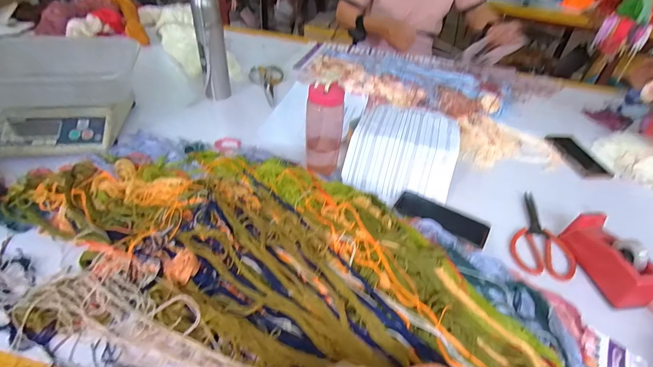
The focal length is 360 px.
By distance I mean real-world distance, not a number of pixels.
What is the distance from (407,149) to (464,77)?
1.639 ft

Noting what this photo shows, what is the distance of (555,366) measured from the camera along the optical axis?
436 mm

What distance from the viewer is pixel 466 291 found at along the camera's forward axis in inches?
19.35

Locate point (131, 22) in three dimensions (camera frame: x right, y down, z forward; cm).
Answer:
(-62.7, -51.9, 121.7)

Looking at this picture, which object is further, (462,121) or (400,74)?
(400,74)

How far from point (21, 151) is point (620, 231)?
115.8 cm

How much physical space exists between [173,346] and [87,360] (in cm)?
9.5

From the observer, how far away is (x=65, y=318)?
45.3 centimetres

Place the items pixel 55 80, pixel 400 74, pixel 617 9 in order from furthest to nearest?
1. pixel 617 9
2. pixel 400 74
3. pixel 55 80

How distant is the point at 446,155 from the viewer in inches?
27.51

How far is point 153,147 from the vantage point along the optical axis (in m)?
0.722

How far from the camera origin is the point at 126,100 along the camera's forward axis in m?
0.803

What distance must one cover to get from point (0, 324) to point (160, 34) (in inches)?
38.49

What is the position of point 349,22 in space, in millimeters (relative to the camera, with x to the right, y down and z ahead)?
(81, -545, 1248)

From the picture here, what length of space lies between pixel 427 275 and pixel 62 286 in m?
0.481

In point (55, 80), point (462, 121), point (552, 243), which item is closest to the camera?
point (552, 243)

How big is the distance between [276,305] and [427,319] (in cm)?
19.5

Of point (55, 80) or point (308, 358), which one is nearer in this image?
point (308, 358)

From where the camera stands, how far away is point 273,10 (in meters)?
2.376

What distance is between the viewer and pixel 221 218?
1.736 feet

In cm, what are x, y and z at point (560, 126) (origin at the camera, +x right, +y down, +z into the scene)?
(64.0, -15.3, 97.0)

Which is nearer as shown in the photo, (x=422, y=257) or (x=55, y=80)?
(x=422, y=257)

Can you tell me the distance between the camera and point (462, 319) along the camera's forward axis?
465mm
